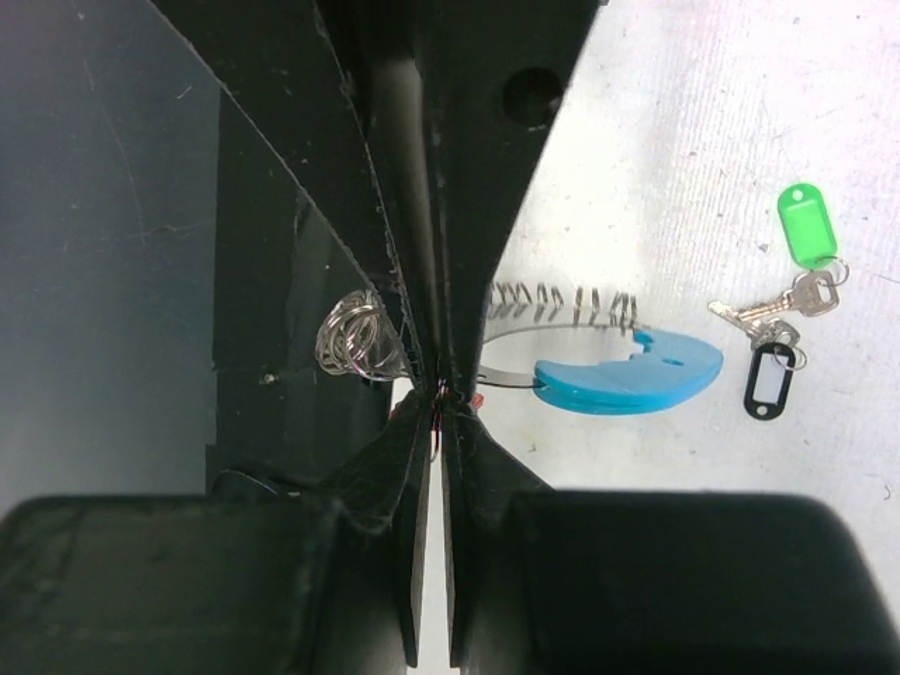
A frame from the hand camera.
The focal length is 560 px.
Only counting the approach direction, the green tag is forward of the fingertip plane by 17.0 cm.
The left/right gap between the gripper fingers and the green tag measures 20.6 cm to the right.
